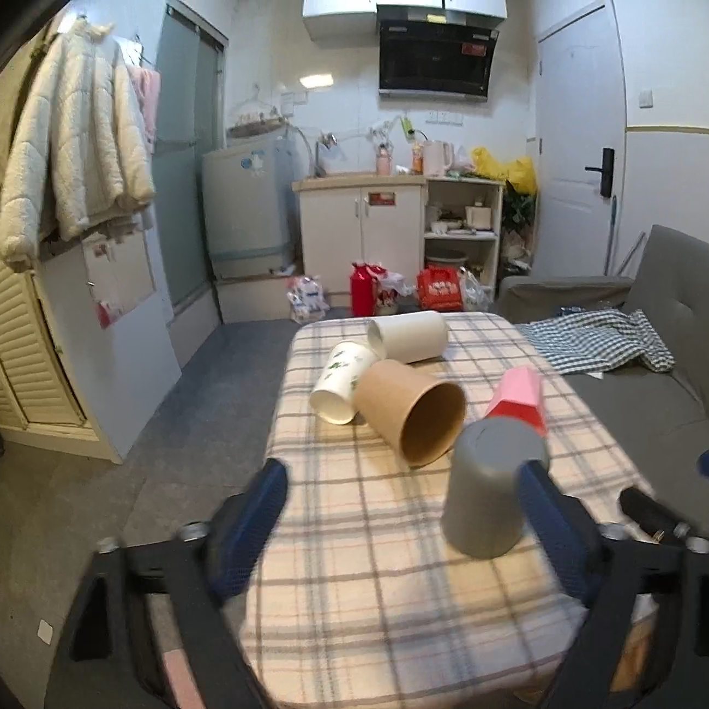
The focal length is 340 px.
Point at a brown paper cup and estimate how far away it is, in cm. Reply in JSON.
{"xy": [425, 432], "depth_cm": 35.9}
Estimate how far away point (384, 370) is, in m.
0.342
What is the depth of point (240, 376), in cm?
140.2
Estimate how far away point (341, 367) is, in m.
0.371
